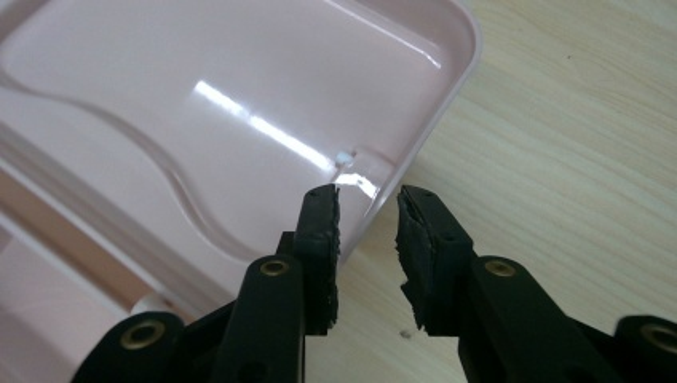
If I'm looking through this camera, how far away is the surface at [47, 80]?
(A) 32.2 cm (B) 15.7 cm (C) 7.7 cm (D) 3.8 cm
B
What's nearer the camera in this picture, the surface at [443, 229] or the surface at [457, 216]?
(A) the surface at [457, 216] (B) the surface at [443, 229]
B
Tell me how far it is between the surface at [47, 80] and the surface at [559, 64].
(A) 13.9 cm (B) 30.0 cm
B
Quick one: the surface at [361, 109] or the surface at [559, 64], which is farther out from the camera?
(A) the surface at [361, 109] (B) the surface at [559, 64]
B
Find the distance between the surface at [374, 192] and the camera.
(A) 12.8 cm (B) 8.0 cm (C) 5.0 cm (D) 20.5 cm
A
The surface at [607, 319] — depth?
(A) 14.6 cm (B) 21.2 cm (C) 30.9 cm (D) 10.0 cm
B
